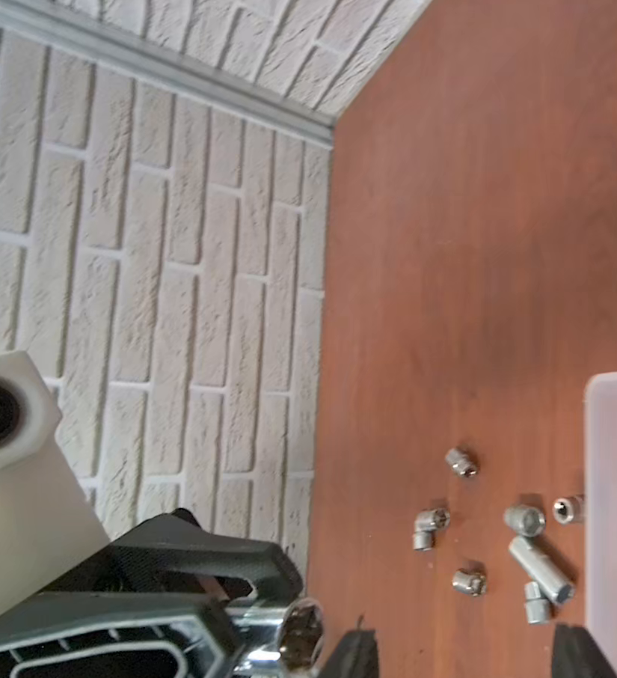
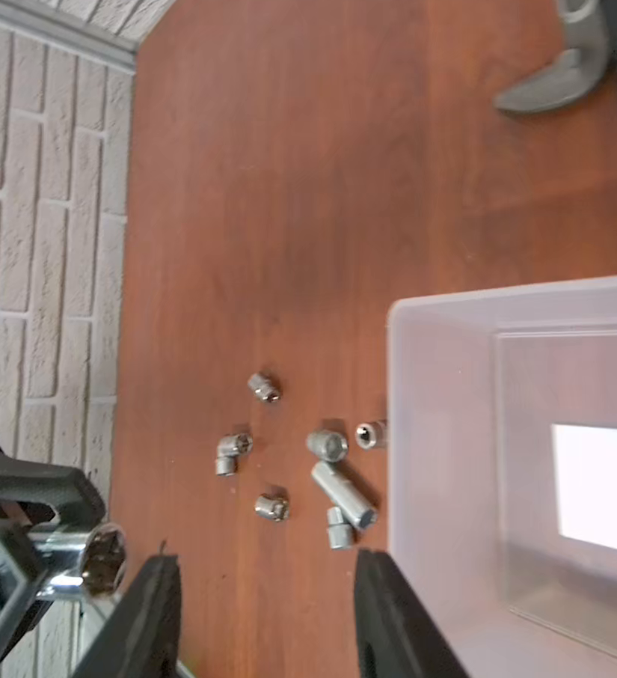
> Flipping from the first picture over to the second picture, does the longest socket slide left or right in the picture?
left
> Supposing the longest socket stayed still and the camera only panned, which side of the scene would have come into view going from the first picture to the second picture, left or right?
right
